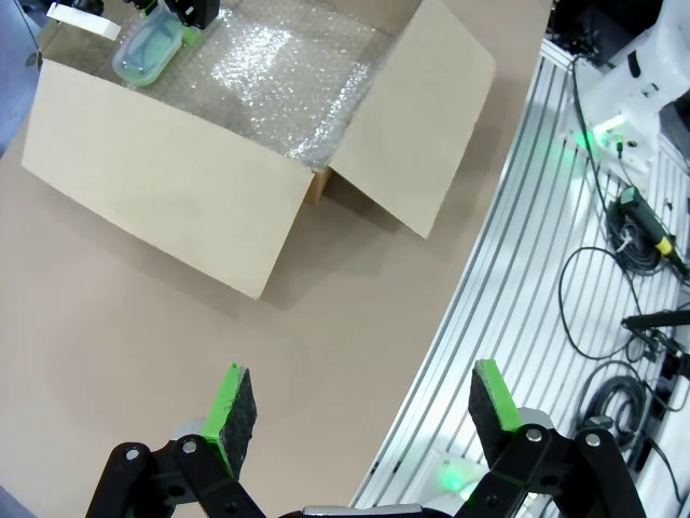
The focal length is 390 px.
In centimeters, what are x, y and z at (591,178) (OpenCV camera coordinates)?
(48.2, -16.8, 64.6)

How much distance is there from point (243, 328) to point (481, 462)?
423mm

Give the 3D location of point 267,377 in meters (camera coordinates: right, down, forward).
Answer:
(-0.076, 0.112, 0.374)

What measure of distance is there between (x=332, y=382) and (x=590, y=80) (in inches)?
31.50

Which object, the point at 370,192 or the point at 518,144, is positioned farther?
the point at 518,144

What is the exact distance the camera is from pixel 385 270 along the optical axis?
0.405 meters

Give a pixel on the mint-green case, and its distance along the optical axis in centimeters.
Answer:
[147, 53], 36.8 centimeters

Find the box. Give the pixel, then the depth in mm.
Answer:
(183, 183), 322 mm

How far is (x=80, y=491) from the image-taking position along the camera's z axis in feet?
1.056

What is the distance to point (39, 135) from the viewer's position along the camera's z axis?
1.054 ft

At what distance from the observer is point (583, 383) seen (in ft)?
1.880

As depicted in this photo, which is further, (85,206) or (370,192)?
(85,206)

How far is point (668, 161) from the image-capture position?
28.10 inches

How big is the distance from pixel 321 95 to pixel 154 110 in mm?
190

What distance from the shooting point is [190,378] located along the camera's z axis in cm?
36.3

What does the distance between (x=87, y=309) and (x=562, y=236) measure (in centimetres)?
71.5

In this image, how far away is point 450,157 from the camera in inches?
14.41

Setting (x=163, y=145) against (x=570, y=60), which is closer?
(x=163, y=145)

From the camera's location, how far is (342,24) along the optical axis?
0.431 meters
